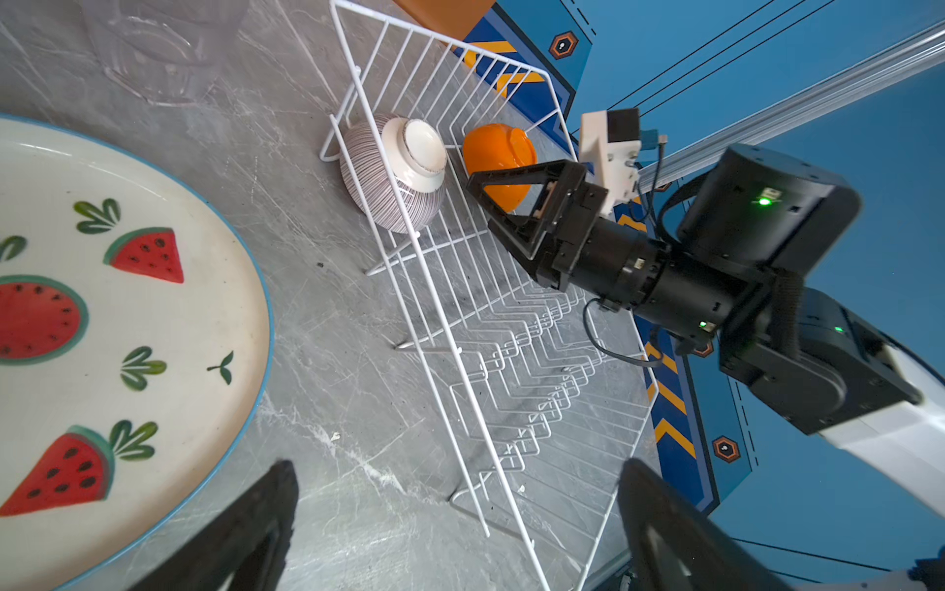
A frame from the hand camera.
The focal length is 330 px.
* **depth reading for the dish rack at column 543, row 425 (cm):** 46.0
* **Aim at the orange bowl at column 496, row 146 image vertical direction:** up
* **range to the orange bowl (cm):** 41.5
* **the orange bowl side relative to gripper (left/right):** right
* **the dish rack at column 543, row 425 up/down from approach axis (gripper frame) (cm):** down by 27.6
